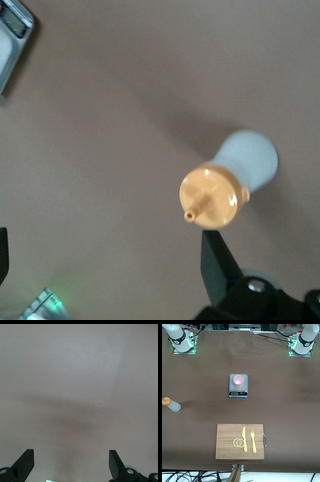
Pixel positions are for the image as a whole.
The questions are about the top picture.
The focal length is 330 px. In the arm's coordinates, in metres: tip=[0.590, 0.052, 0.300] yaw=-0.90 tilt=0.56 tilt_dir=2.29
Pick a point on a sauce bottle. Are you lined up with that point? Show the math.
Sauce bottle: at (233, 184)
Where the gripper would land: (238, 138)
Error right in the image ≈ 0.025 m
Error up in the image ≈ -0.016 m
Image right, in the arm's axes = (cos(yaw), sin(yaw)) = (cos(-0.90), sin(-0.90)) = (0.622, -0.783)
Image up, in the arm's axes = (-sin(yaw), cos(yaw)) = (0.783, 0.622)
Move = error right * image right + error up * image up = 0.025 * (0.622, -0.783) + (-0.016) * (0.783, 0.622) = (0.003, -0.030) m
Target = tip + move = (0.590, 0.052) + (0.003, -0.030) = (0.593, 0.022) m
Length of the move = sqrt(0.003^2 + (-0.030)^2) = 0.030 m
Lined up (within 0.02 m)? 0.030 >= 0.02, so no
